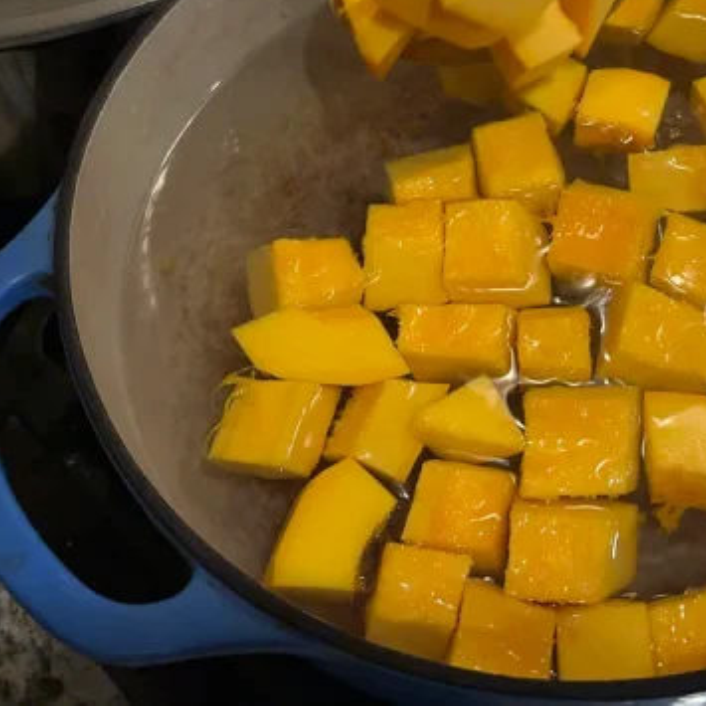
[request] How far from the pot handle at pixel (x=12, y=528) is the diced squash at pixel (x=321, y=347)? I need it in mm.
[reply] Estimated: 107 millimetres.
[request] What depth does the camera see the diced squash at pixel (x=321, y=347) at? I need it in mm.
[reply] Maybe 500 millimetres.
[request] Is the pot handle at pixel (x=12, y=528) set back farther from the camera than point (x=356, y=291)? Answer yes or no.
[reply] No
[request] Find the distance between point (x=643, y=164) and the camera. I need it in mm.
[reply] Approximately 544 millimetres.
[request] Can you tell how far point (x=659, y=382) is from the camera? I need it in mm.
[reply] Roughly 504 millimetres from the viewpoint.
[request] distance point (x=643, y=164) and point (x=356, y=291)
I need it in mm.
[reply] Estimated: 95 millimetres.
